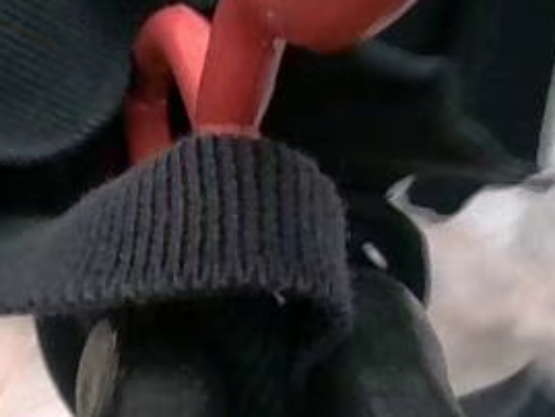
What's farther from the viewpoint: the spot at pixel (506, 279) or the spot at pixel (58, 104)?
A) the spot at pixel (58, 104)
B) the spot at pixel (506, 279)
B) the spot at pixel (506, 279)

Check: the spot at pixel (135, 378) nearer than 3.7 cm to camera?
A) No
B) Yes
A) No

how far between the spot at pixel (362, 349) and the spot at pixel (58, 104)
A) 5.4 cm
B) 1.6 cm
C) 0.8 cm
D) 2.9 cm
A) 5.4 cm

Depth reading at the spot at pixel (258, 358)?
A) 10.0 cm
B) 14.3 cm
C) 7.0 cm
C) 7.0 cm

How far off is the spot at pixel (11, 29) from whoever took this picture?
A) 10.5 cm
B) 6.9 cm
A) 10.5 cm

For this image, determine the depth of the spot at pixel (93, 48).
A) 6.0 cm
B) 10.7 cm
B) 10.7 cm

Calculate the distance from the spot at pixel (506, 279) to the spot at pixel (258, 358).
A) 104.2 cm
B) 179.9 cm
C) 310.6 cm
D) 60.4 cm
A) 104.2 cm

